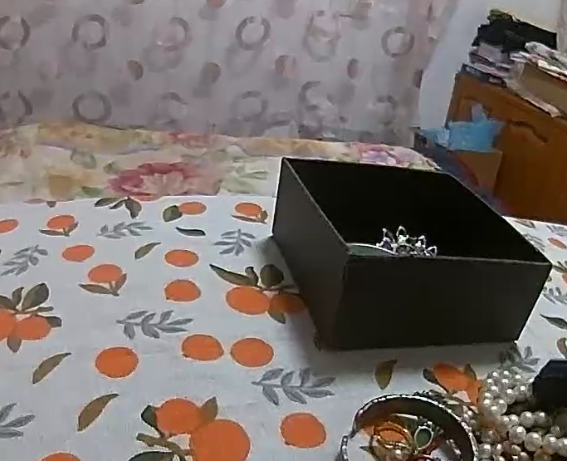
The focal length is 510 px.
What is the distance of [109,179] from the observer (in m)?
1.144

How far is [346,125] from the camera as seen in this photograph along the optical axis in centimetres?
229.2

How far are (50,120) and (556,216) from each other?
78.59 inches

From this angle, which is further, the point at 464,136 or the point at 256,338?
the point at 464,136

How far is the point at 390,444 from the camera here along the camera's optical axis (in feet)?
0.638

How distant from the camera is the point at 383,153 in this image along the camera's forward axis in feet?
5.040

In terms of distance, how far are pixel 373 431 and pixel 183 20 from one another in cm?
202.2

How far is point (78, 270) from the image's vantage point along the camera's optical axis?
0.289m

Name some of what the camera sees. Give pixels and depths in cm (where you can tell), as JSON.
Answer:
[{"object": "floral cover", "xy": [161, 168], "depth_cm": 123.1}, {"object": "silver bangle", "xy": [406, 458]}, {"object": "black open box", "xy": [410, 284], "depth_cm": 24.0}, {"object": "pearl necklace", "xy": [514, 450]}]

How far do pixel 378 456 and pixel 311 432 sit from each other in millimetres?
30

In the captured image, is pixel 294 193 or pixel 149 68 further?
pixel 149 68

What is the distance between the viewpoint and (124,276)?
28.8 centimetres

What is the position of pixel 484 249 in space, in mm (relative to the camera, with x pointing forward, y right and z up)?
(319, 131, -8)

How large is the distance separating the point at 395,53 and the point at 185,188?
4.693 ft

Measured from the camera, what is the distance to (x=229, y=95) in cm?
212.6

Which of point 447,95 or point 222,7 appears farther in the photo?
point 447,95

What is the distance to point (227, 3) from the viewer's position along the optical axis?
6.380 feet

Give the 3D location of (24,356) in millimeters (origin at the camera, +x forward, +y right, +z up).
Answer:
(218, -125, -55)
